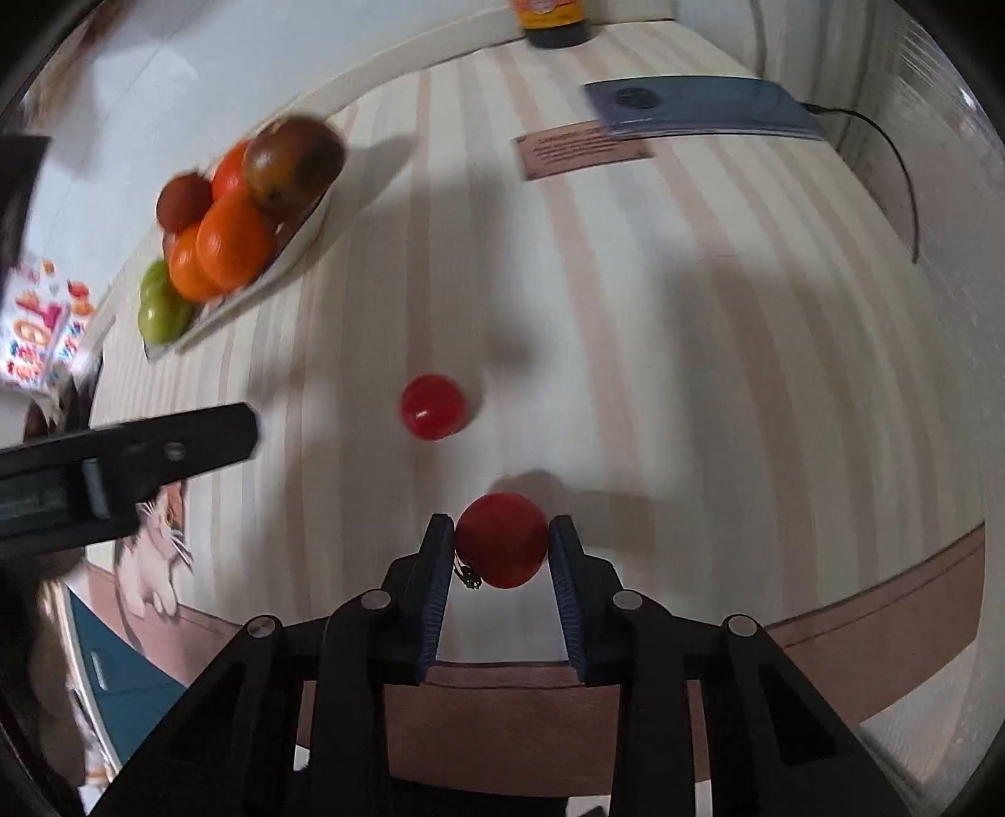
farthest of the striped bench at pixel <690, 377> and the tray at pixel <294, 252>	tray
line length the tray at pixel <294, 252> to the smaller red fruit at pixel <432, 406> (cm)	17.3
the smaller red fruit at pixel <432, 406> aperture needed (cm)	2.9
